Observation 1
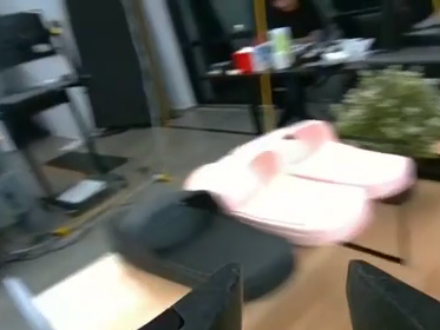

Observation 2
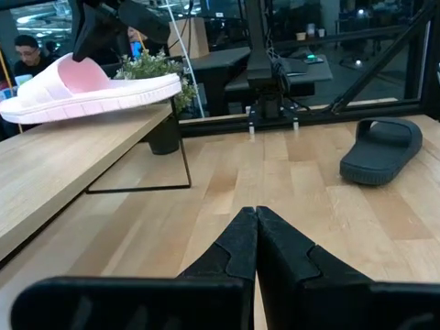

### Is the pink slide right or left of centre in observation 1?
Right

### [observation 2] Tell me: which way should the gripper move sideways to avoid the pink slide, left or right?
Right

